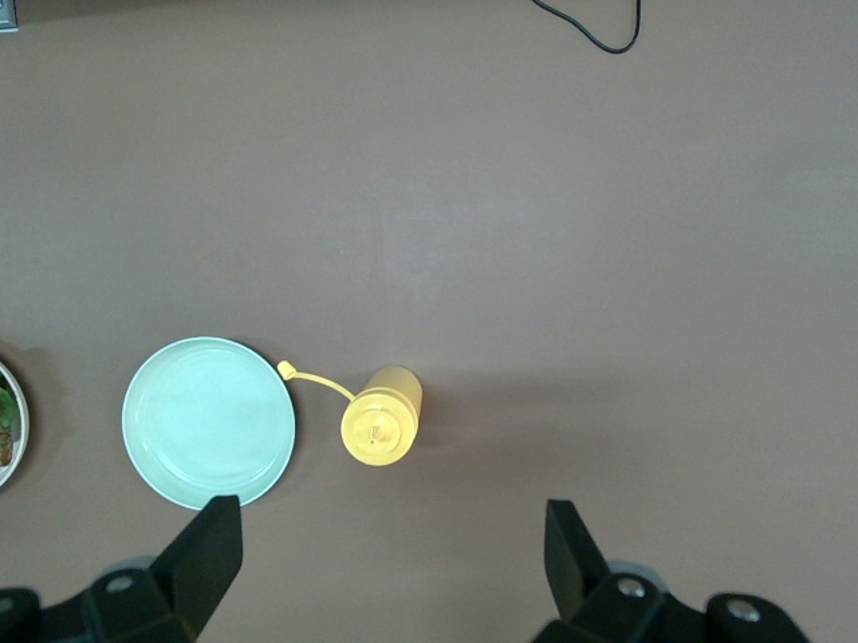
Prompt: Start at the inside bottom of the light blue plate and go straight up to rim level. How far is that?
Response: 0.018 m

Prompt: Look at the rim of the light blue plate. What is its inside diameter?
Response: 0.181 m

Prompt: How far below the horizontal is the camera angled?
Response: 86°

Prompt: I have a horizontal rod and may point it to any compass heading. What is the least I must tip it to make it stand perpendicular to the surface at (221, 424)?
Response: 90°

